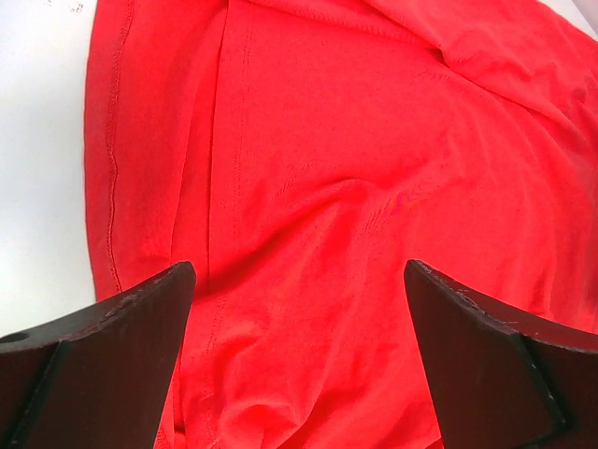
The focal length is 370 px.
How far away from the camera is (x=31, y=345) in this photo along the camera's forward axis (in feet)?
0.219

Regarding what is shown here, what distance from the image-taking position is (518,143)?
0.388 m

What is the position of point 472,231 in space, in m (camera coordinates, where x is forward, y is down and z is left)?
(0.356, 0.009, -0.170)

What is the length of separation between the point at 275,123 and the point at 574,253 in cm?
39.4

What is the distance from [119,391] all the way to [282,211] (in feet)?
0.615

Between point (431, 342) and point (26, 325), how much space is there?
21.7cm

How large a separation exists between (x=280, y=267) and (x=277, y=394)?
0.087 metres

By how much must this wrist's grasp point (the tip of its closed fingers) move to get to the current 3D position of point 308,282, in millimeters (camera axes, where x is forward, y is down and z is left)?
(123, 26, -9)

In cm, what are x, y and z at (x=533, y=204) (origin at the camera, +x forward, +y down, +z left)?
(39.7, -2.0, -25.9)

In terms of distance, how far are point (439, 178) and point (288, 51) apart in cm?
17.3

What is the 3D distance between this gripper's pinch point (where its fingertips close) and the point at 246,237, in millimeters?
111

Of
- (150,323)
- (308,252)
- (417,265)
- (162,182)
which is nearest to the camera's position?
(150,323)

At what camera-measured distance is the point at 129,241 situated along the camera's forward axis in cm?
21.9

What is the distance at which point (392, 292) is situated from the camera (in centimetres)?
31.0

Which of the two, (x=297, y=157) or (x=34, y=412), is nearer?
(x=34, y=412)

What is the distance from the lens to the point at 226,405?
0.754 feet

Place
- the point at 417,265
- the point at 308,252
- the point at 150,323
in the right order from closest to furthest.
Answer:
the point at 150,323 → the point at 417,265 → the point at 308,252

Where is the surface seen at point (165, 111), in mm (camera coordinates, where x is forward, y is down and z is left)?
(230, -70, 85)

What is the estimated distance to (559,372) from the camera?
6.0cm

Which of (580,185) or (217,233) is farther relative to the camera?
(580,185)

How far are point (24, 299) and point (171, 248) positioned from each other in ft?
0.275

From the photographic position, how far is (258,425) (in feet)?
0.802

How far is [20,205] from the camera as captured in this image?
0.204 m

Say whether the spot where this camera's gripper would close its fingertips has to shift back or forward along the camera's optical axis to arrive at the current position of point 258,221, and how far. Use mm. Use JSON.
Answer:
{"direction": "forward", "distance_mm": 110}

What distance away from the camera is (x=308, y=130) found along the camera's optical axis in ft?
0.923

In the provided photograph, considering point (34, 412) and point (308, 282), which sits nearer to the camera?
point (34, 412)

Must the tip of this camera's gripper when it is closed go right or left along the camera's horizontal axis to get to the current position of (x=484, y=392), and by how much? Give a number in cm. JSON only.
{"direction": "right", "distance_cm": 4.6}
